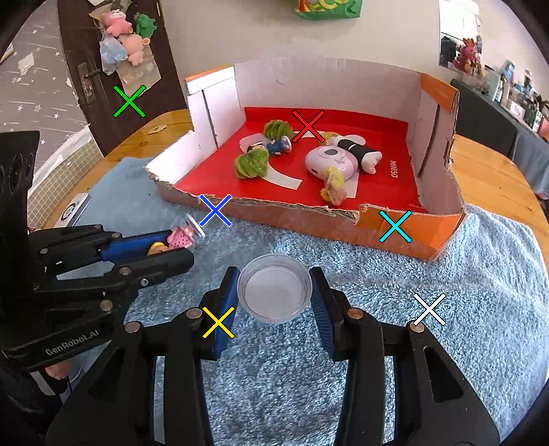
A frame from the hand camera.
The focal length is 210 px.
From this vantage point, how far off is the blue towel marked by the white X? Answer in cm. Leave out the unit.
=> 10.6
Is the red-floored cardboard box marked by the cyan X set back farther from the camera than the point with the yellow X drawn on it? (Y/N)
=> Y
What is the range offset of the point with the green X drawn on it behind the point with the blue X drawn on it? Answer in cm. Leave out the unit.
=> 74.3
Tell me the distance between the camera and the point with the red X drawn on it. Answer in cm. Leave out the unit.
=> 29.1
